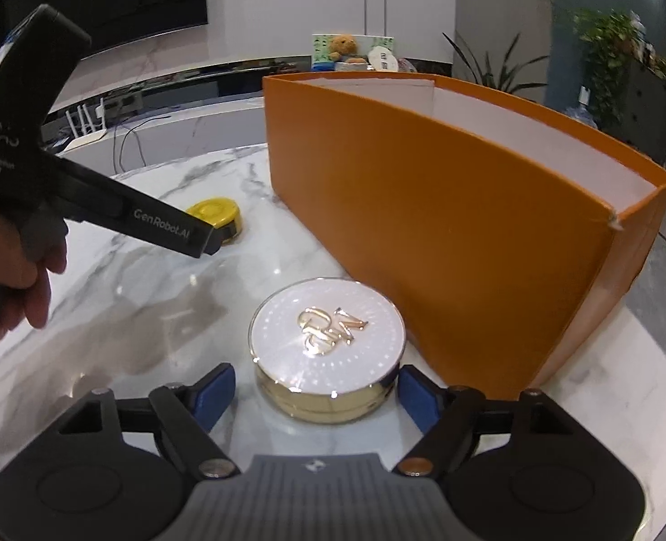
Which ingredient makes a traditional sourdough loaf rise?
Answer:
A fermented sourdough starter
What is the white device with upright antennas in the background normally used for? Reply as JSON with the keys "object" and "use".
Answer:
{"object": "Wi-Fi router", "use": "providing a wireless internet connection"}
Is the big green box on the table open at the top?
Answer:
The big box is open at the top, but it's orange rather than green.
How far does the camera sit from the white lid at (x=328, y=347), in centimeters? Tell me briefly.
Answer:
Close to 12.7 cm.
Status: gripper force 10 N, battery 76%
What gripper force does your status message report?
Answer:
The status message reports a gripper force of 10 N.
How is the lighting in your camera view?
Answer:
Bright enough to see clearly indoors
